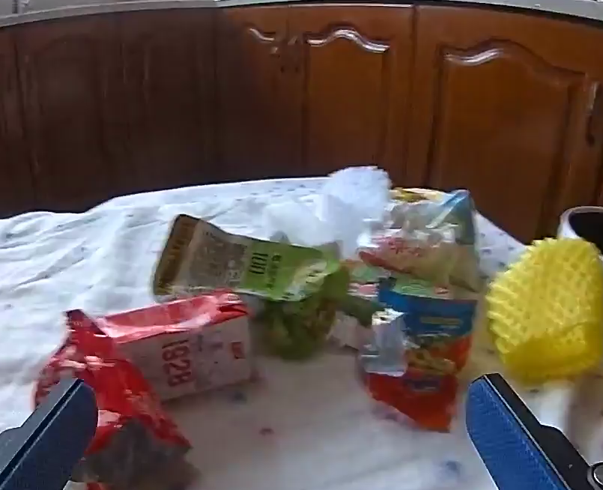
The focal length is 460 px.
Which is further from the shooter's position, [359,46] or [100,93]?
[100,93]

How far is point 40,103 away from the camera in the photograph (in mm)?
1250

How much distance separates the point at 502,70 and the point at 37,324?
829 mm

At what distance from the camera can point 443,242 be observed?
318mm

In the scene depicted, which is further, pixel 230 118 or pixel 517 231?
pixel 230 118

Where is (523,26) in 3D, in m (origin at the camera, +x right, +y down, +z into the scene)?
(0.402, -0.389, 0.695)

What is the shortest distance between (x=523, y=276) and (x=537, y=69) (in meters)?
0.629

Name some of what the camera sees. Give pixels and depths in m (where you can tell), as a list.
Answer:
- orange-blue snack bag [419, 348]: 0.242 m
- yellow spiky foam net [550, 313]
- green carton [240, 265]: 0.289 m

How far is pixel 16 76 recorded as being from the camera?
1.170 metres

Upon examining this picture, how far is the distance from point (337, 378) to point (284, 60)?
1.176 m

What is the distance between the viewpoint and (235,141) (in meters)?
1.591

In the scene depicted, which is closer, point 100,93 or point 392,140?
point 392,140

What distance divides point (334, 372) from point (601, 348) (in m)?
0.165

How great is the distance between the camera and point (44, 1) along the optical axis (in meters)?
1.458

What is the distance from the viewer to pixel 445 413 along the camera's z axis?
0.235 meters

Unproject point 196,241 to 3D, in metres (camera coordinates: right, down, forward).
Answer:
(-0.066, -0.002, 0.285)

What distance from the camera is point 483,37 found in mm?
768

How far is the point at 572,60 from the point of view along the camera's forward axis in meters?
0.643
